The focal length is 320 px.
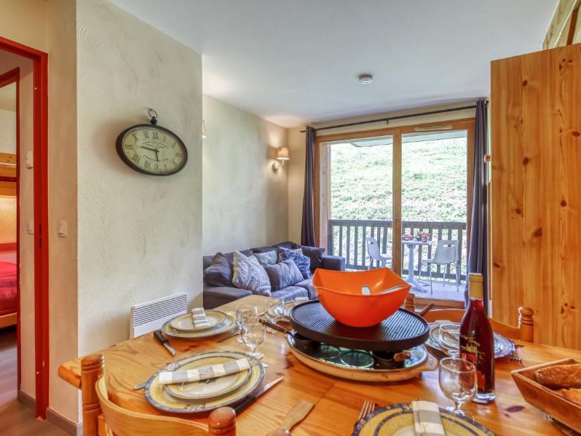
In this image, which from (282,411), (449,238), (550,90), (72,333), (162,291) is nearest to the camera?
(282,411)

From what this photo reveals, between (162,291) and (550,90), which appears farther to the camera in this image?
(162,291)

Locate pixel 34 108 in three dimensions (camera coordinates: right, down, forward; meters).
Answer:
(-1.54, -0.66, 2.08)

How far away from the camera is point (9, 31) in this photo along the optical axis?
192 cm

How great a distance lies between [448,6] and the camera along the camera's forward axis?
1.97 metres

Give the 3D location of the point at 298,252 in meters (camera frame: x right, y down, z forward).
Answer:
(0.13, 0.45, 4.23)

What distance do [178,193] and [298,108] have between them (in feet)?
7.46

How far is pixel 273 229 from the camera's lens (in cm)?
489

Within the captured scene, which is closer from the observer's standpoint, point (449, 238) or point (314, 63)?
point (314, 63)

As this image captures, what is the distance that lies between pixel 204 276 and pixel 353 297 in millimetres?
2485

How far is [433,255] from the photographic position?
4539mm

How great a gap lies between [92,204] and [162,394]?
149cm

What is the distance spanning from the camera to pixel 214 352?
1.05 metres

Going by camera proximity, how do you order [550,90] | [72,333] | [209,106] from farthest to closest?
[209,106]
[72,333]
[550,90]

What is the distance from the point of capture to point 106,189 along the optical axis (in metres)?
2.06

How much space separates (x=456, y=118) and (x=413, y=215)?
1.69 meters

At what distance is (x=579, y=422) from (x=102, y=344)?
2.28m

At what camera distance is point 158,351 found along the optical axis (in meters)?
1.14

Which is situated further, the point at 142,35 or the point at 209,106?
the point at 209,106

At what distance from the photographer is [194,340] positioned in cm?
122

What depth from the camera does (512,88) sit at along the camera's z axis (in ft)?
5.17

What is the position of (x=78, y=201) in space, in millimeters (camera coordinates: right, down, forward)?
(-1182, -91, 1919)

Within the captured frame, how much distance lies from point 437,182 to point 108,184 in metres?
4.08
